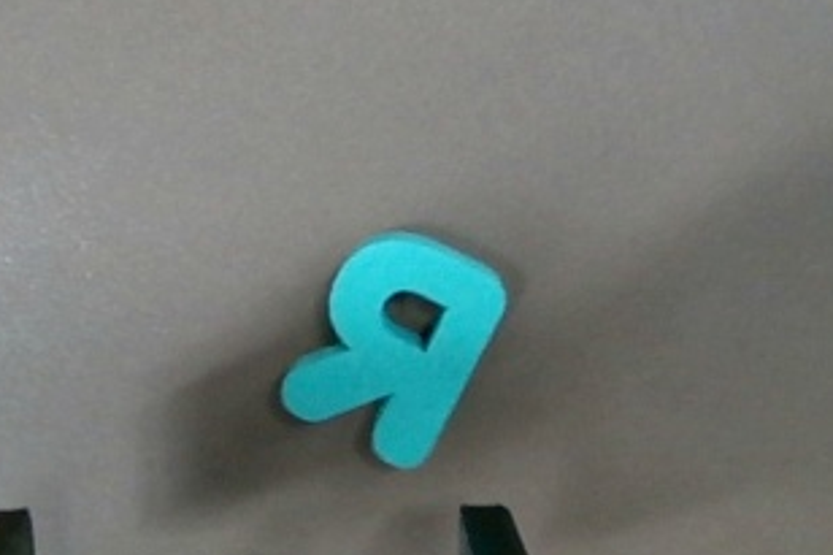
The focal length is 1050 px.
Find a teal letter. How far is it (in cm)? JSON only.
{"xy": [396, 347], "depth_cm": 16.4}
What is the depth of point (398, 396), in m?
0.165
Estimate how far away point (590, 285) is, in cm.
16.5
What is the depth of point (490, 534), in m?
0.142
